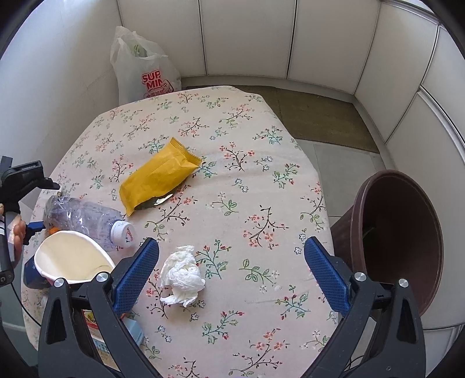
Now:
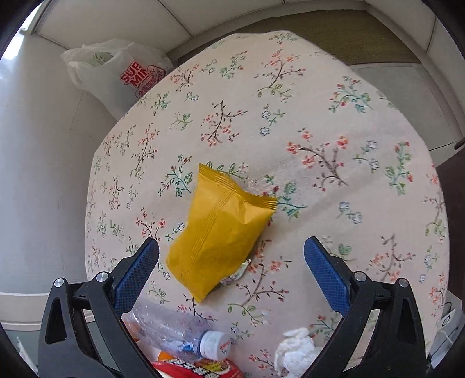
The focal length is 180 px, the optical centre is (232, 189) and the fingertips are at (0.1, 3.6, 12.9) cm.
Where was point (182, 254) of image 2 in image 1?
[137, 176]
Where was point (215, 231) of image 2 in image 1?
[164, 165]
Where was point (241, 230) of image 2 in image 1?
[178, 169]
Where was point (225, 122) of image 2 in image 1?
[194, 128]
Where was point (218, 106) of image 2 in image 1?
[195, 119]
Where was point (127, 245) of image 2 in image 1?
[95, 175]
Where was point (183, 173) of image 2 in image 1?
[159, 143]
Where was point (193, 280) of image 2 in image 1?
[136, 191]
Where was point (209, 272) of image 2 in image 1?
[149, 187]
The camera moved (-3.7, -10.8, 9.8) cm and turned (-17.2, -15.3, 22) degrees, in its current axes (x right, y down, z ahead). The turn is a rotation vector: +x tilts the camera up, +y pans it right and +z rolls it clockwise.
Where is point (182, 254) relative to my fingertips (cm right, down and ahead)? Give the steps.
Same point in image 1: (137, 176)
Lens distortion: significant, but it mostly cancels in the depth
With the camera's turn undone = (137, 176) rotated by (17.2, 15.3, -22) degrees = (181, 151)
Shift in y = 151 - 254 = -103 px
Pixels from centre = 151 - 189 = -38 px
Depth = (focal length * move down - pixels from centre * move ahead) / shift = (180 * (-10.8) - (-38) * 9.8) / (-103) = (-1944 - (-372.4)) / (-103) = -1571.6 / (-103) = 15.3 cm
Right of the camera ≈ -4.5 cm
Down from the camera ≈ 5.9 cm
From the fingertips = (right, down, depth) - fingertips = (-4.5, 5.9, 15.3) - (0.1, 3.6, 12.9) = (-4.6, 2.3, 2.4) cm
If I closed now, would that point be between the fingertips? no
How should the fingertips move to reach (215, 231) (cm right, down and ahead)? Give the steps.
Same point in image 1: (164, 165)
Lens distortion: small
With the camera's turn undone = (164, 165) rotated by (17.2, 15.3, -22) degrees = (197, 130)
Shift in y = 130 - 231 = -101 px
Pixels from centre = 130 - 189 = -59 px
Depth = (focal length * move down - pixels from centre * move ahead) / shift = (180 * (-10.8) - (-59) * 9.8) / (-101) = (-1944 - (-578.2)) / (-101) = -1365.8 / (-101) = 13.5 cm
Right of the camera = (x - centre x) * depth / focal length = (215 - 232) * 13.5 / 180 = -1.3 cm
Down from the camera = (y - centre y) * depth / focal length = (231 - 189) * 13.5 / 180 = 3.1 cm
From the fingertips = (right, down, depth) - fingertips = (-1.3, 3.1, 13.5) - (0.1, 3.6, 12.9) = (-1.4, -0.5, 0.6) cm
If I closed now, would that point be between the fingertips? maybe
